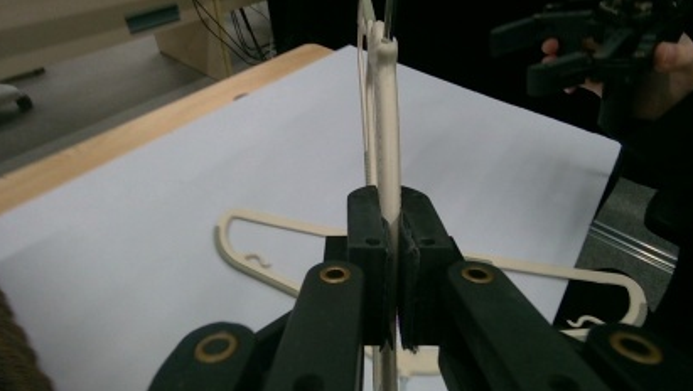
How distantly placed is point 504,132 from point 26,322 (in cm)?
57.7

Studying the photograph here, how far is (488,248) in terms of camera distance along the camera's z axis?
0.376 meters

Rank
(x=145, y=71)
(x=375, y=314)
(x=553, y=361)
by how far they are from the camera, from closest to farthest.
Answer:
(x=553, y=361)
(x=375, y=314)
(x=145, y=71)

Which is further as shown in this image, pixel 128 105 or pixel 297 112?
pixel 128 105

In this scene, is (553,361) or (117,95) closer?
(553,361)

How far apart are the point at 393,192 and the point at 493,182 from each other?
15.89 inches

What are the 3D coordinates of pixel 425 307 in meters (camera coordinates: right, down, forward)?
(0.016, 0.023, 0.076)

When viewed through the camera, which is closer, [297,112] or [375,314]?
[375,314]

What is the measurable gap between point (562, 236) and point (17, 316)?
1.696 ft

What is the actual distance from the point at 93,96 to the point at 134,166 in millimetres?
1521

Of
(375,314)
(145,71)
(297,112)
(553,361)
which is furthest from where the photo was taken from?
(145,71)

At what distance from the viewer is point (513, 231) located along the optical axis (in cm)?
39.3

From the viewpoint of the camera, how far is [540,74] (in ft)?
0.867

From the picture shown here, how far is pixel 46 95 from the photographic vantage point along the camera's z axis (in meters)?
1.621

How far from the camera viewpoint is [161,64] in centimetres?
186.0

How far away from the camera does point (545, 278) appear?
35.3cm

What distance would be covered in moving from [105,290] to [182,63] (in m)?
1.856

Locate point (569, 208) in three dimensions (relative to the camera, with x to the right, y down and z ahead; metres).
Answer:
(0.259, 0.015, 0.422)

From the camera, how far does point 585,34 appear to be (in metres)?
0.308

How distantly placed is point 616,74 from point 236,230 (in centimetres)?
35.1

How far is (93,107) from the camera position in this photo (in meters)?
1.568

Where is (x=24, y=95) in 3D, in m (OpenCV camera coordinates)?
(-1.334, -0.416, 1.510)

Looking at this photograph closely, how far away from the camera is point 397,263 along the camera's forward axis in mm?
82
